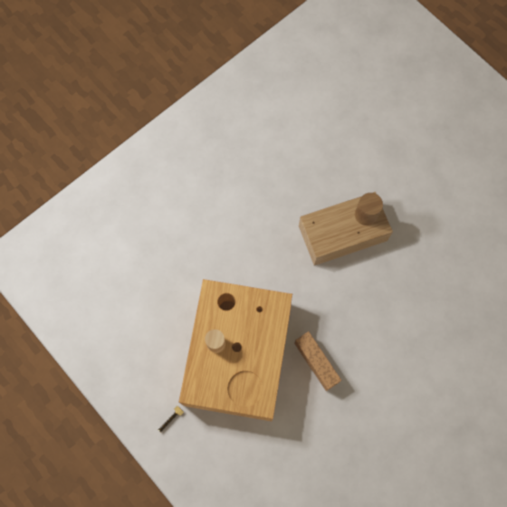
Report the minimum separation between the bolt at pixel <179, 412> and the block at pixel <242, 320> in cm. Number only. 0.5
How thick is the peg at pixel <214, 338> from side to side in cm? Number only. 2.7
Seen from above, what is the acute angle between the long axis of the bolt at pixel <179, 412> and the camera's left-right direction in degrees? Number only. 47
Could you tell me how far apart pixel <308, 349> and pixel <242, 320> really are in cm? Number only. 10.9
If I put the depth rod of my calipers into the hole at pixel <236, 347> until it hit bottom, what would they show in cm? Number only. 2.3
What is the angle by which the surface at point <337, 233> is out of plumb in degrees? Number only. 90
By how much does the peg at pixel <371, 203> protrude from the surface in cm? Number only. 5.0
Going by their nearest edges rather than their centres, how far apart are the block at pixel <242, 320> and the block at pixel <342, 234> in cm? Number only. 7.2
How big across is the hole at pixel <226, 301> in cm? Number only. 2.7
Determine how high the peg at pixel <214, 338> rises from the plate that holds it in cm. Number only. 4.1
